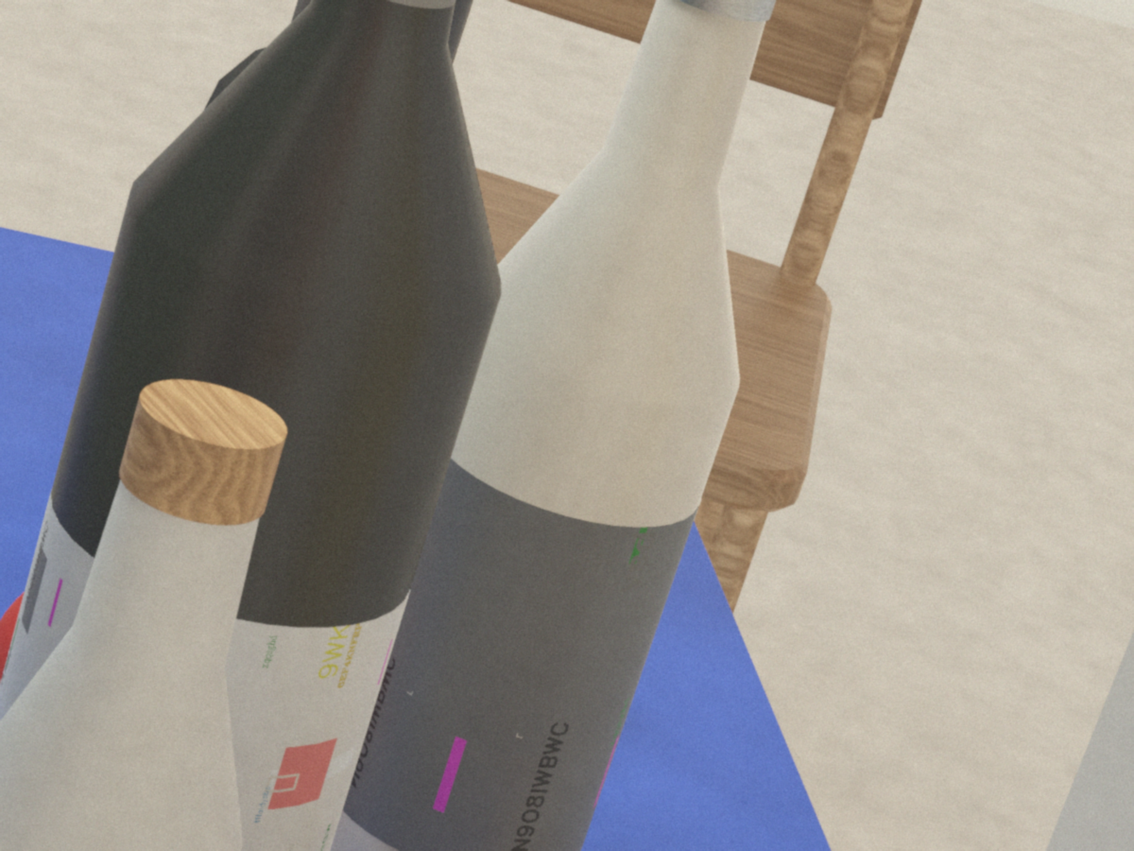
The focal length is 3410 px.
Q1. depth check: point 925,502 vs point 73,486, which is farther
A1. point 925,502

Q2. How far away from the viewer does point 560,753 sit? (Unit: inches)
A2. approximately 36.4 inches

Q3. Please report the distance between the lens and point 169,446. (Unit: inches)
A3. approximately 26.2 inches

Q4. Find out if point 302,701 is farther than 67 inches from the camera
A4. no

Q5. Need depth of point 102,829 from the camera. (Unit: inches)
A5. approximately 26.9 inches

